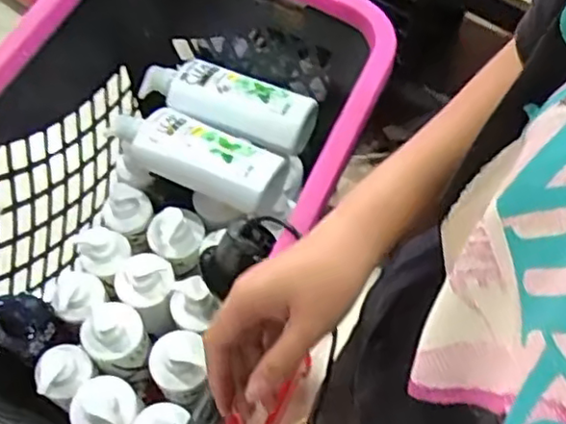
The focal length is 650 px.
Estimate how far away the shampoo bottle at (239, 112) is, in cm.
82.3
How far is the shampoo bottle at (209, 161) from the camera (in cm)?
79.0
